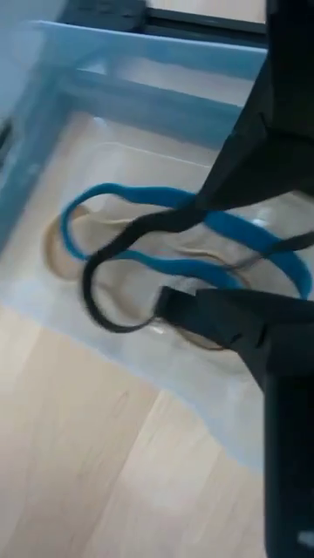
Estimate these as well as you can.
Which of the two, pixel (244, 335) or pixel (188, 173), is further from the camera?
Pixel (188, 173).
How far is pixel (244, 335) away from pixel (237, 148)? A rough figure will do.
5 cm.
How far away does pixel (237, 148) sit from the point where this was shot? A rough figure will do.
7 cm.
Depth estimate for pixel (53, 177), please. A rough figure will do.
22 cm.
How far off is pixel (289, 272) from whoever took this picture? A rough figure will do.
16 cm.
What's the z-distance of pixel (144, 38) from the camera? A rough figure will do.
19 cm.
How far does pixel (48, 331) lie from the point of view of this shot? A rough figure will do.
20 cm.
